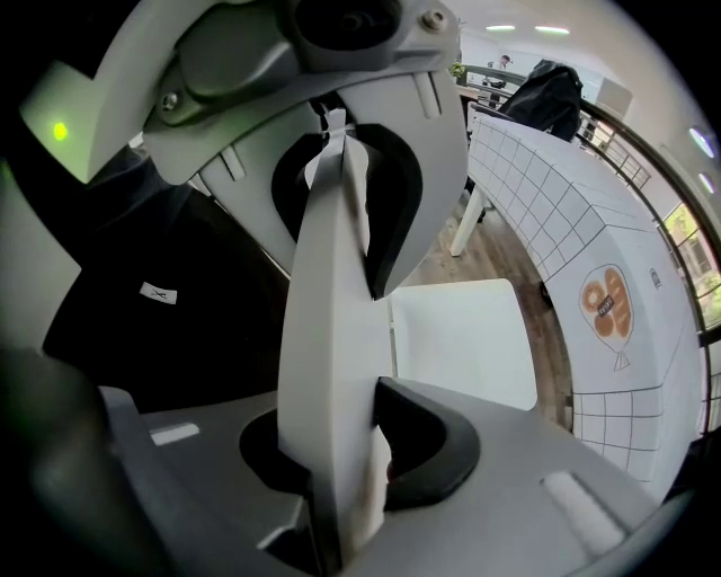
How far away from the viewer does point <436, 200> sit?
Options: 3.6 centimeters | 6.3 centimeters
6.3 centimeters
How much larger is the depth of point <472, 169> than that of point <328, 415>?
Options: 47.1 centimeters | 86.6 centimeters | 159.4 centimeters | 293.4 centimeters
47.1 centimeters
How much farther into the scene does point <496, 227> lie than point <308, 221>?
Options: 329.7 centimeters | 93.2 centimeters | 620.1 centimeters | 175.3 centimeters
93.2 centimeters
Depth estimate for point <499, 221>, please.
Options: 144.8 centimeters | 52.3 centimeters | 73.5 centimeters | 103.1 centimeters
103.1 centimeters
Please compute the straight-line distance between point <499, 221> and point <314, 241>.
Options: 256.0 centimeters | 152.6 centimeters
152.6 centimeters
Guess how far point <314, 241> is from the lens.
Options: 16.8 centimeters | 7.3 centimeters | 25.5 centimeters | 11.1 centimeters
7.3 centimeters
